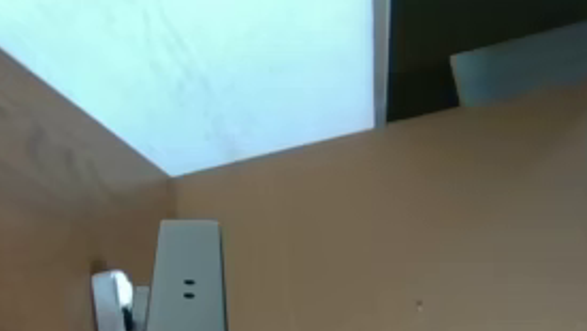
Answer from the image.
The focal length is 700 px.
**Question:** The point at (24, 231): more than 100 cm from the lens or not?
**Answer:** no

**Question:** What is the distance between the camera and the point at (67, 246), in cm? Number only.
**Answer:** 69.3

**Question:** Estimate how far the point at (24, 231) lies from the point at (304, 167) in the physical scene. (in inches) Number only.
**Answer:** 24.3

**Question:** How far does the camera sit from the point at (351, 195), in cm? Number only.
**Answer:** 113.6

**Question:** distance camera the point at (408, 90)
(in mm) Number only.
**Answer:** 1162

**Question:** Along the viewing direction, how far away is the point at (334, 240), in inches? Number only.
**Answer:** 44.2

